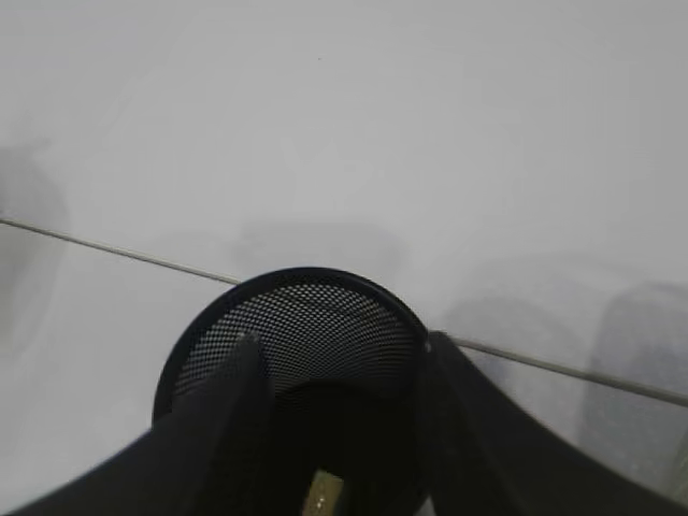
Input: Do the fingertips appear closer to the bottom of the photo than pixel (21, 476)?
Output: Nope
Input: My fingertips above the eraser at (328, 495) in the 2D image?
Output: Yep
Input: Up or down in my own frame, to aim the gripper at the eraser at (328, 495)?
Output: Down
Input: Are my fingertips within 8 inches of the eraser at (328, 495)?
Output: Yep
